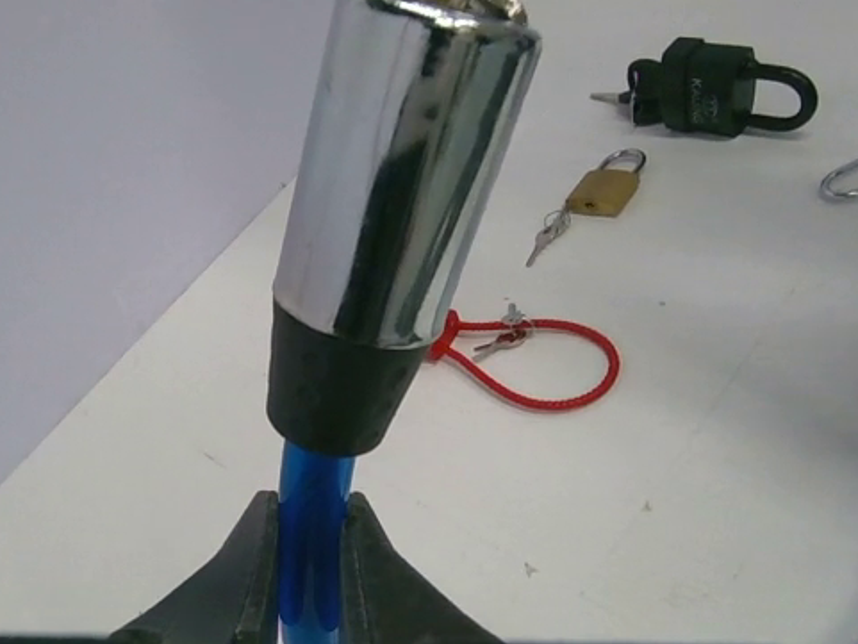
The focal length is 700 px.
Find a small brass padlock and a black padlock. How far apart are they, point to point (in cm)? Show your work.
Small brass padlock: at (605, 189), depth ≈ 44.5 cm
Black padlock: at (698, 88), depth ≈ 42.2 cm
Difference in the image plane ≈ 7.4 cm
Depth difference = 44.5 - 42.2 = 2.3 cm
Total distance = sqrt(difference in the image plane^2 + depth difference^2) = sqrt(7.4^2 + 2.3^2) = 7.7 cm
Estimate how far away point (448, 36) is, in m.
0.074
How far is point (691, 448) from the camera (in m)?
0.327
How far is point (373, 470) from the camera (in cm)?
41.0
